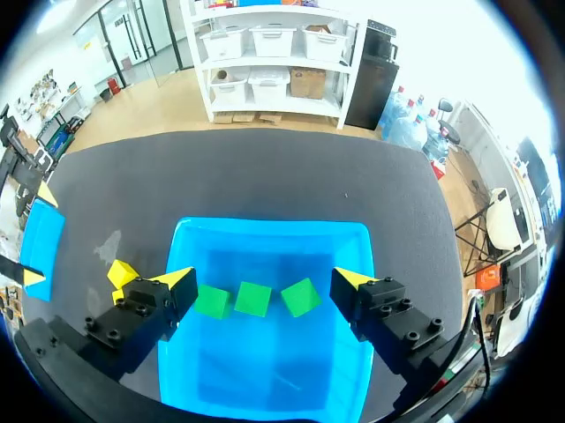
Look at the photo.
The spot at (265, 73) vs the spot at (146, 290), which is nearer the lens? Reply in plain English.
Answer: The spot at (146, 290) is closest.
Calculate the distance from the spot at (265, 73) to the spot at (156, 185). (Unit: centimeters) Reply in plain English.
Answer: Looks like 130.7 cm.
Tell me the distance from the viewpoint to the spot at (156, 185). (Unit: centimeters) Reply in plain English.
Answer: Depth: 26.4 cm.
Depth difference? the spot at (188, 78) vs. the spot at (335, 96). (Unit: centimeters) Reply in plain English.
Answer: Roughly 67.8 cm farther from the camera.
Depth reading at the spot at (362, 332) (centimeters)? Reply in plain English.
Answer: Estimated at 7.0 cm.
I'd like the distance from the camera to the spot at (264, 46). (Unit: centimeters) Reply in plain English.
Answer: 86.8 cm from the camera.
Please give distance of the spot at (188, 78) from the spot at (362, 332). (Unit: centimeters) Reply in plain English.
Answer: Roughly 296.0 cm in a straight line.
